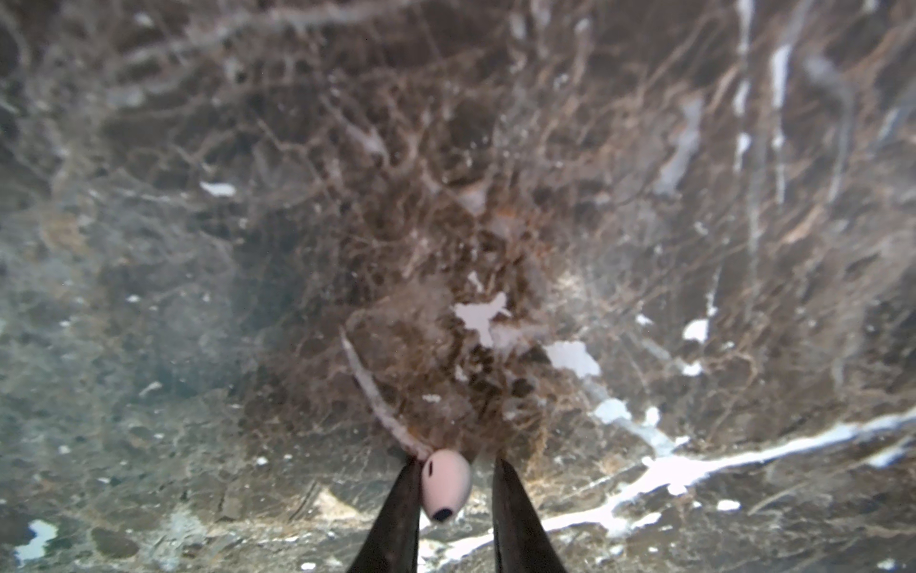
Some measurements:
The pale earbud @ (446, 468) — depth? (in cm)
8.4 centimetres

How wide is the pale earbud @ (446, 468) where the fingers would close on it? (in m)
0.013 metres

